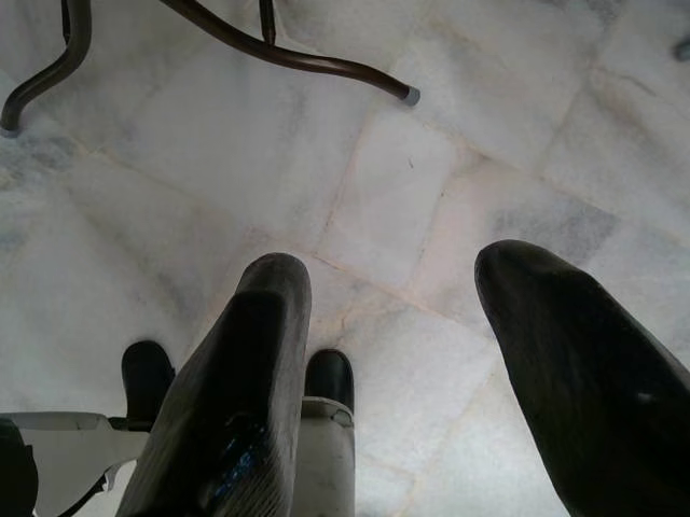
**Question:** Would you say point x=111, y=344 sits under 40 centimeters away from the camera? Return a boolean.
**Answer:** False

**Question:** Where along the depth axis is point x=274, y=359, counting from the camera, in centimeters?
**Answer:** 6.4 centimeters.

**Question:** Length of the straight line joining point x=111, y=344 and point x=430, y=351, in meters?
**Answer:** 0.474 meters.

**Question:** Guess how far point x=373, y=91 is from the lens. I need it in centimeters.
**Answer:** 67.6 centimeters.

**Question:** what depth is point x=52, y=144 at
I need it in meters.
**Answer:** 0.678 meters.

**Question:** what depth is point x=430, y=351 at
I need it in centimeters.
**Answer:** 64.1 centimeters.

